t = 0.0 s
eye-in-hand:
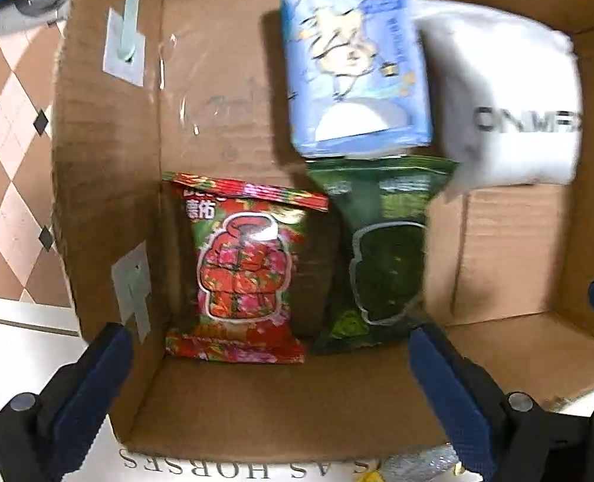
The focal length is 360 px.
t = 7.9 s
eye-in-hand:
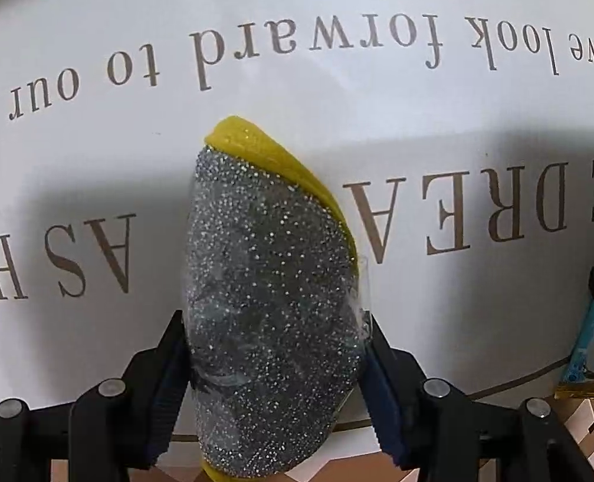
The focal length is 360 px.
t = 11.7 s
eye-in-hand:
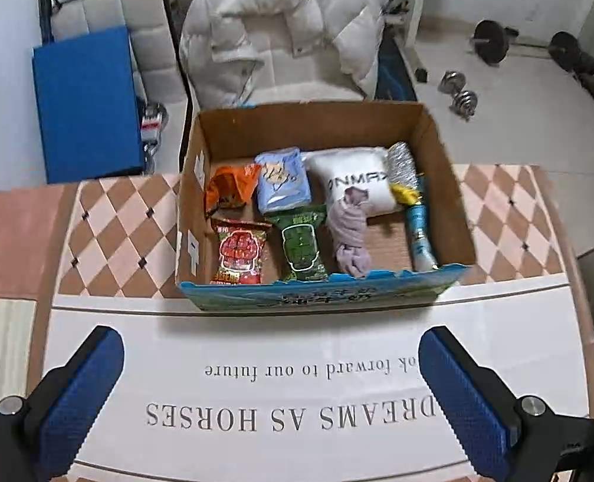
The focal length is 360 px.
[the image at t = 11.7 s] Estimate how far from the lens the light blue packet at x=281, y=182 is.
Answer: Around 464 mm.
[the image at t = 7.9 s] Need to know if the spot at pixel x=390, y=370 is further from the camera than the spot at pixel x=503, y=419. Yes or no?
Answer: Yes.
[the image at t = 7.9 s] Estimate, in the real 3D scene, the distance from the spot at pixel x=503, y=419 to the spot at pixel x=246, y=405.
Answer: Around 69 mm.
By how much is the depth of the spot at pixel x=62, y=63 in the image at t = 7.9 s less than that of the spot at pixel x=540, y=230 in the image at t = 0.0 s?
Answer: 137 mm.
